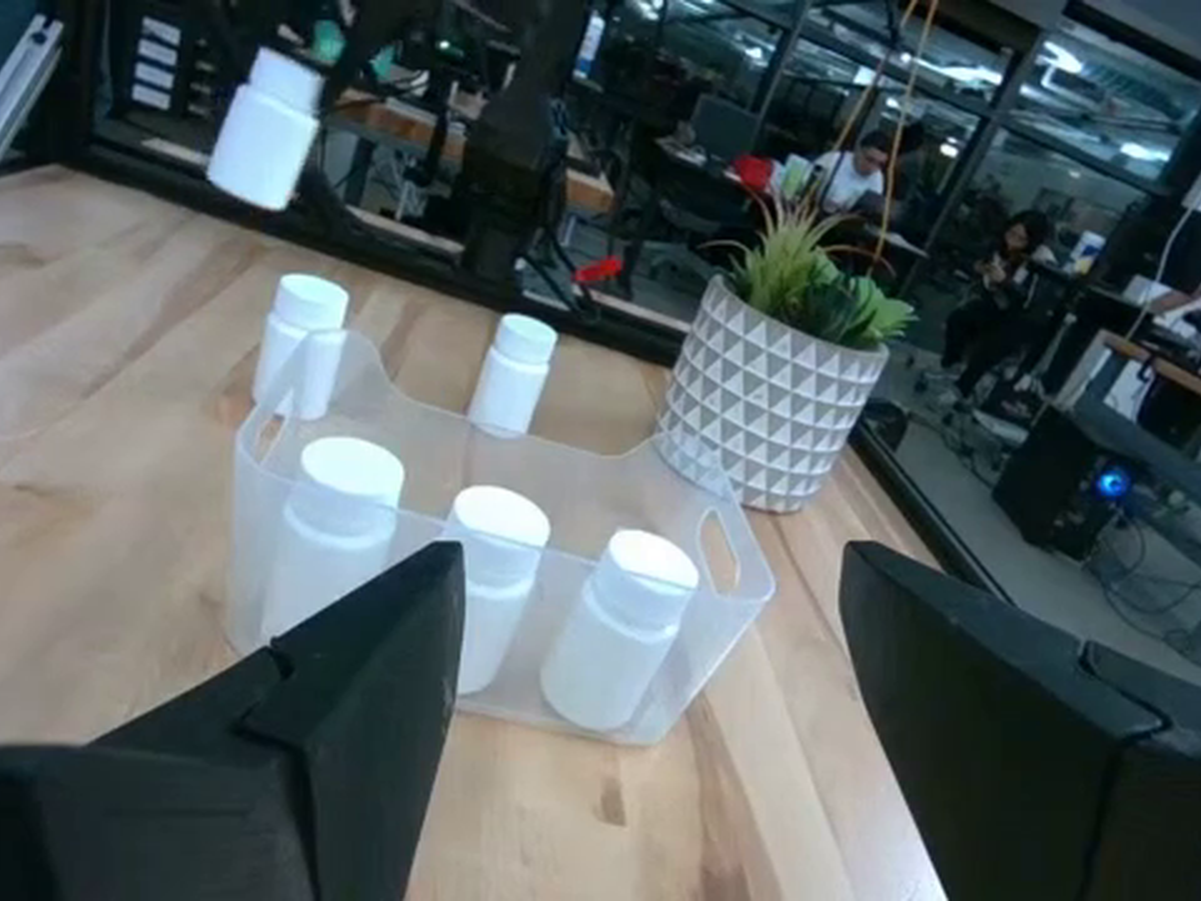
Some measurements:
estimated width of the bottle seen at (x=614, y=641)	0.04 meters
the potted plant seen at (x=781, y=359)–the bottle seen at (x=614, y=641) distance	0.28 meters
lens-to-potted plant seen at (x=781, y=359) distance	0.51 meters
